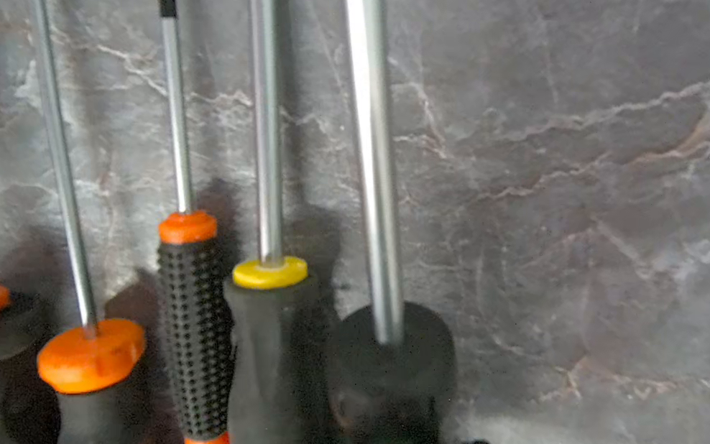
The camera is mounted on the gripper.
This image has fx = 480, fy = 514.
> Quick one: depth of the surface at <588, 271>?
3.7 inches
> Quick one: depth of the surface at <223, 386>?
4.3 inches
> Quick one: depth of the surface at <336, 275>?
4.2 inches
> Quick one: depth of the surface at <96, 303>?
4.7 inches
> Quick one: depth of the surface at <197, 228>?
3.9 inches
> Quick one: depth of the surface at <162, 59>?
4.0 inches
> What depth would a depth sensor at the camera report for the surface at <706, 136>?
3.3 inches
